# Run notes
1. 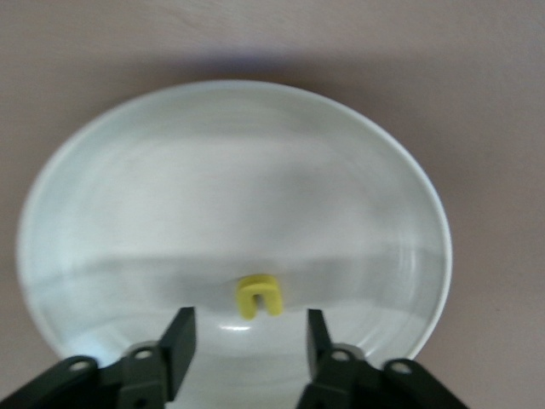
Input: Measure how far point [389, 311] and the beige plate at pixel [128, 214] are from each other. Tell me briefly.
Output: roughly 5.7 inches
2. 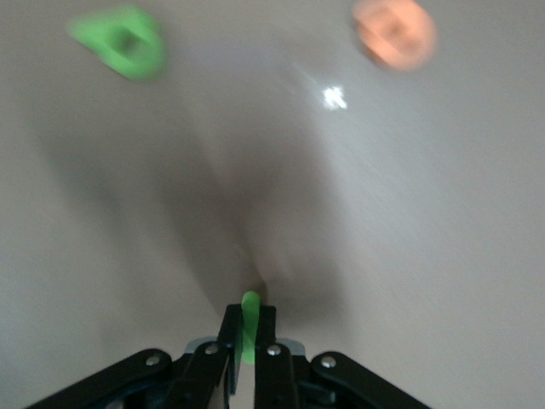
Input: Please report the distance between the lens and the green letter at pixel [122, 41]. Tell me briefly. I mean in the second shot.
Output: Close to 5.6 inches.
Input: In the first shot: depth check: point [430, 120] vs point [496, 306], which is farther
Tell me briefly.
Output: The farther one is point [496, 306].
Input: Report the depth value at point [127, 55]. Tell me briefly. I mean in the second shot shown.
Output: About 5.6 inches from the camera.
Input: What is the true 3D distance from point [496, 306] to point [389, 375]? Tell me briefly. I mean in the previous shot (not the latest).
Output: roughly 5.2 inches
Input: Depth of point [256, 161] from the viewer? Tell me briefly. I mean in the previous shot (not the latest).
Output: Roughly 6.0 inches.
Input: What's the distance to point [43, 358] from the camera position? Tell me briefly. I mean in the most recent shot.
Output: Its depth is about 6.7 inches.
